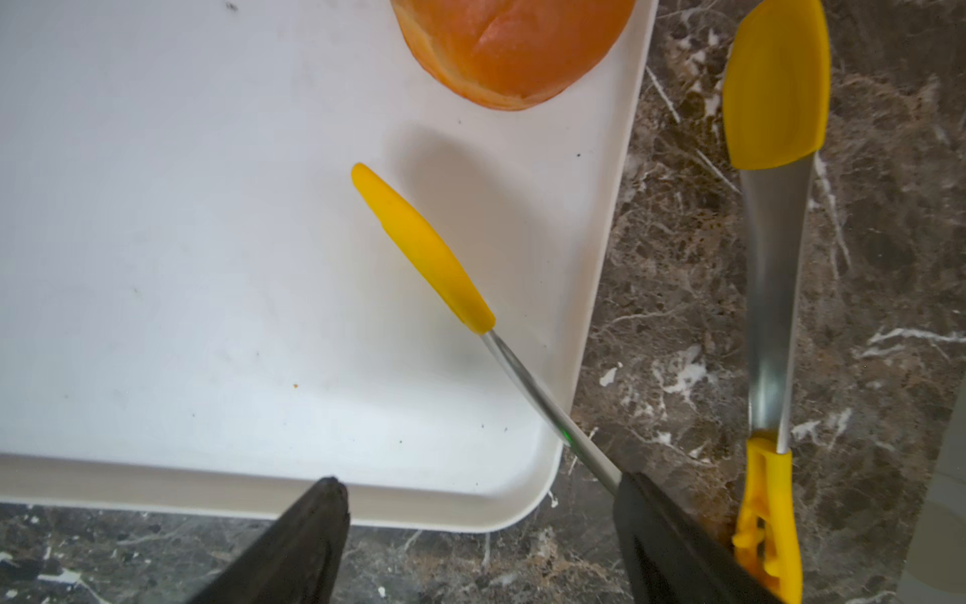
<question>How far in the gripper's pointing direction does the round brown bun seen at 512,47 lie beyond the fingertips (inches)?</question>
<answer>3in</answer>
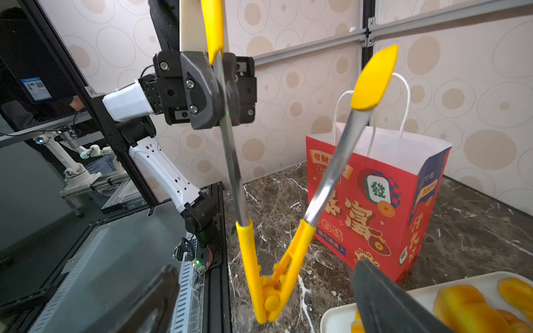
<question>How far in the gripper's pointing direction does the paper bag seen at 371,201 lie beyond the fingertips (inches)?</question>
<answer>7in</answer>
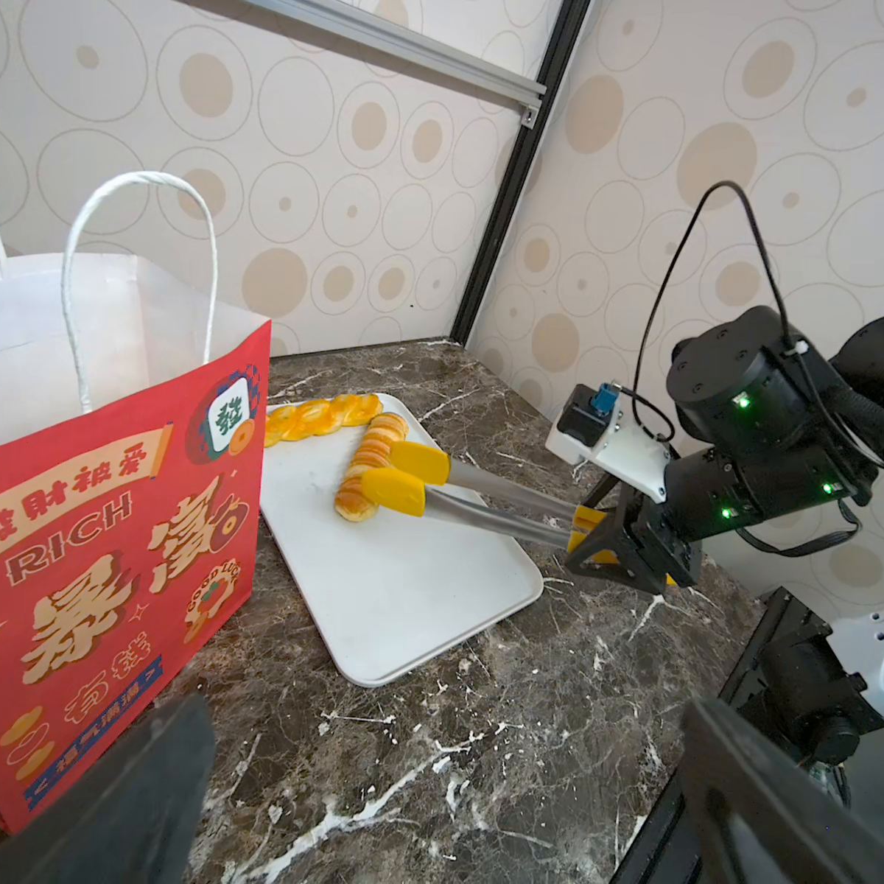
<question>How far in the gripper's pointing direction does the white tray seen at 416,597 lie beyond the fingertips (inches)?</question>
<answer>13in</answer>
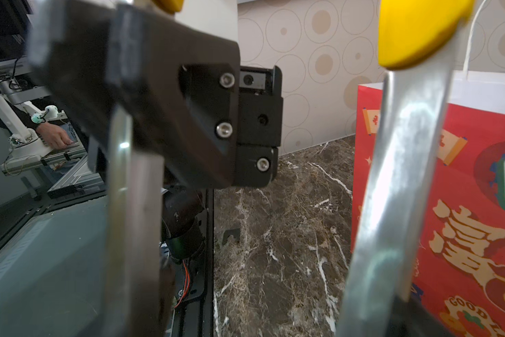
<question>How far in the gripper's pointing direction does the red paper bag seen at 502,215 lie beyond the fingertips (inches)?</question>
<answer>3in</answer>
